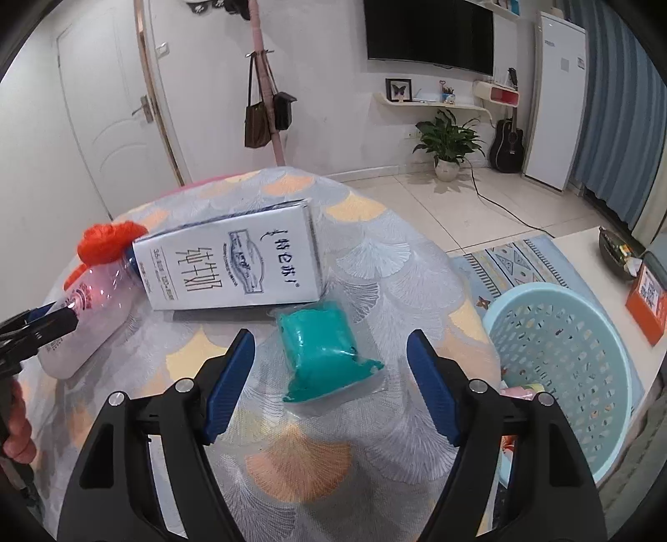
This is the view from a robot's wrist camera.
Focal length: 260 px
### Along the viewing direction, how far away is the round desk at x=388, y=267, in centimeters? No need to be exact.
Roughly 18 cm

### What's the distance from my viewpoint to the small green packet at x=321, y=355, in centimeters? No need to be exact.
Roughly 12 cm

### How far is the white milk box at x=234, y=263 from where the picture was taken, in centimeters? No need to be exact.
Roughly 14 cm

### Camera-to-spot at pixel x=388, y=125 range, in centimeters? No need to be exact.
Roughly 156 cm

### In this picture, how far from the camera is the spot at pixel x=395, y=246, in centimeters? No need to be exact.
Roughly 20 cm

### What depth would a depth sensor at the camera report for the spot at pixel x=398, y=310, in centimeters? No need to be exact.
Roughly 16 cm

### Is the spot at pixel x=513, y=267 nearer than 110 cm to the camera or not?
Yes

